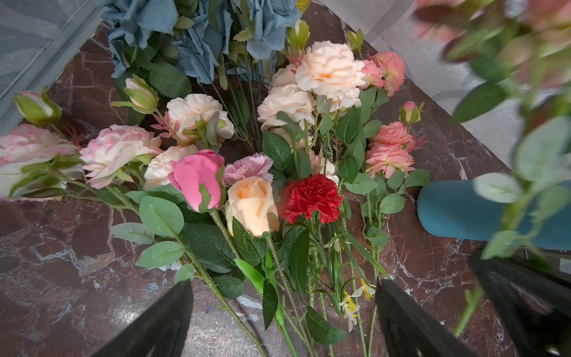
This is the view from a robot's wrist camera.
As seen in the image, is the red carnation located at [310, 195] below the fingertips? No.
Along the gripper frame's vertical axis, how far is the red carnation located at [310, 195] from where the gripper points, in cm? Shift 2.3 centimeters down.
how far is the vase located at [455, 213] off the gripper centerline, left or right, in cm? Looks like 28.0 centimeters right.
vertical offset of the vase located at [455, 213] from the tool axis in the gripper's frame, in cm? It's 10.9 centimeters down.
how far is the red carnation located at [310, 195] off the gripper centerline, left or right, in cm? Looks like 2.7 centimeters right.
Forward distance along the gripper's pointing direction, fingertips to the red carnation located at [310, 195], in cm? The red carnation located at [310, 195]: 11.8 centimeters.
